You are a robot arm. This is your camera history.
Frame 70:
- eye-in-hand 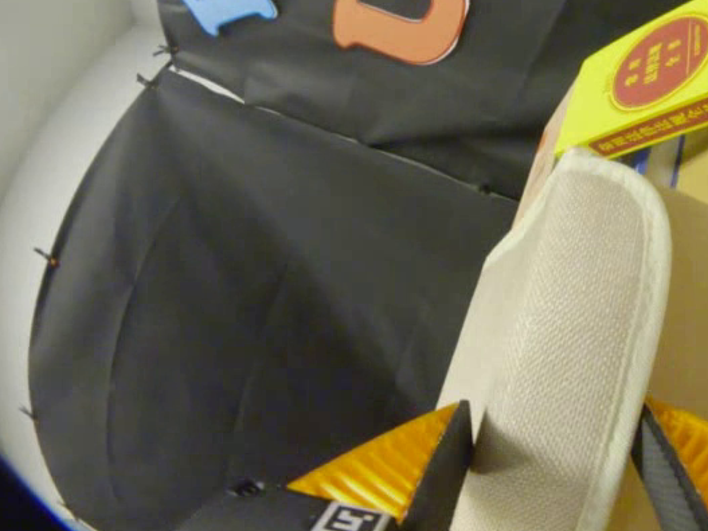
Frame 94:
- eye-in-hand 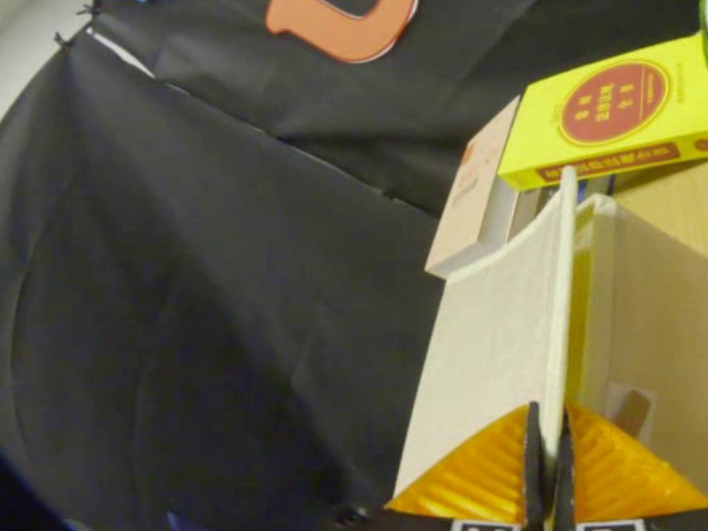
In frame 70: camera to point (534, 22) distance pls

22.2 in.

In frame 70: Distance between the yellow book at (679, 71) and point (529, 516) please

14.9 in.

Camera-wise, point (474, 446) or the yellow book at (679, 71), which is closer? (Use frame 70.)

Point (474, 446).

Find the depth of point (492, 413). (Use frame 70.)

4.8 in.

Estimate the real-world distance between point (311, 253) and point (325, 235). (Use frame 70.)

2.4 in.

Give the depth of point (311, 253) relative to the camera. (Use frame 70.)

42.9 in.

